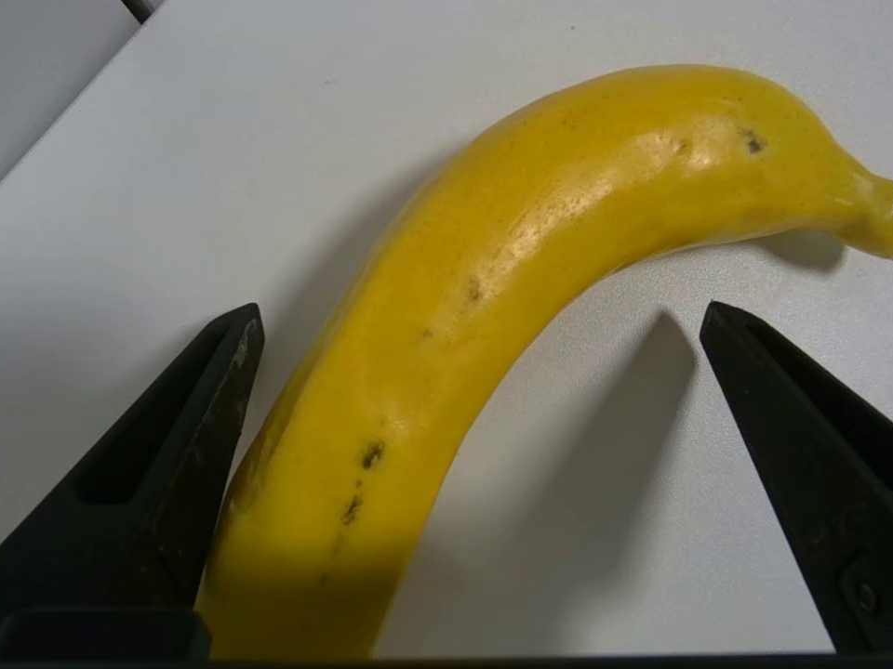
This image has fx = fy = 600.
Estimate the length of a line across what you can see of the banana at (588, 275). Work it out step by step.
Actual span ≈ 13.4 cm
Edge pixels: (211, 552), (813, 112)
Apparent span = √((813 − 211)² + (552 − 112)²) = 746 px
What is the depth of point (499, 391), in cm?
13.9
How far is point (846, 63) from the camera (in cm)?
14.8
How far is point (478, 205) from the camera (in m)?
0.101
